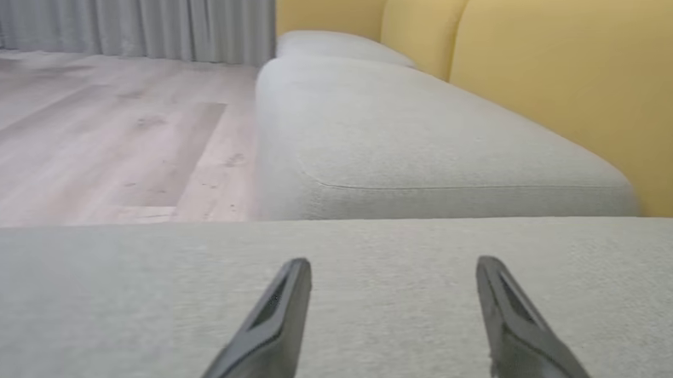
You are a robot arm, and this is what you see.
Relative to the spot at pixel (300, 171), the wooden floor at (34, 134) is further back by 107 cm.
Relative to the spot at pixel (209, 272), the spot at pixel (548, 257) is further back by 4 cm.
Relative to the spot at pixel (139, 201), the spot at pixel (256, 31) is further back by 225 cm.
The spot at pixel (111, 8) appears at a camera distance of 328 cm.
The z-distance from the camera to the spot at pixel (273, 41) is 348 cm.
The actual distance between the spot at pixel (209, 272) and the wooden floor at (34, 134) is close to 171 cm.
